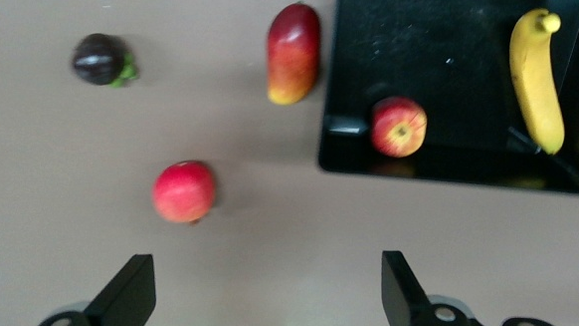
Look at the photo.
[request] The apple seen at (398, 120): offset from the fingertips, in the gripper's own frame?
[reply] Right 0.131 m; up 0.031 m; forward 0.291 m
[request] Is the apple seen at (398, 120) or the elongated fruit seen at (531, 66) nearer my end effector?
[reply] The apple
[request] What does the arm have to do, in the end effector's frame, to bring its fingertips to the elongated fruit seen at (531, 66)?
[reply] Right 0.285 m; up 0.094 m; forward 0.290 m
